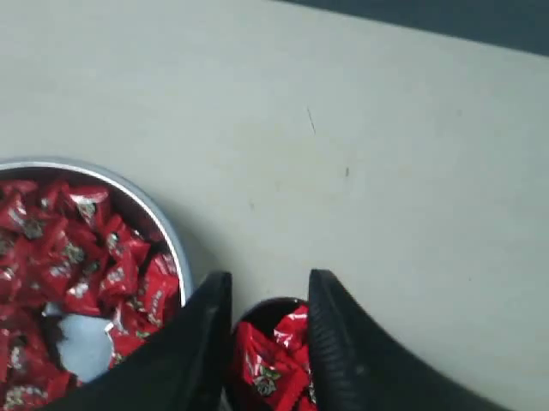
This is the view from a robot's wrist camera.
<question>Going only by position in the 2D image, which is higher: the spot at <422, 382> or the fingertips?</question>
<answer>the fingertips</answer>
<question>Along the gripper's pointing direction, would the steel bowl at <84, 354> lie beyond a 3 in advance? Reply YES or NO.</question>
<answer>YES</answer>
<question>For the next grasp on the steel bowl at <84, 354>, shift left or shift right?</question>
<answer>left</answer>
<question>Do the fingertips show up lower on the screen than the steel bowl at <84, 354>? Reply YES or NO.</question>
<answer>NO</answer>
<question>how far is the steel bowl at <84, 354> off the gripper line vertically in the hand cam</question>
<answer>down: 4.8 in</answer>
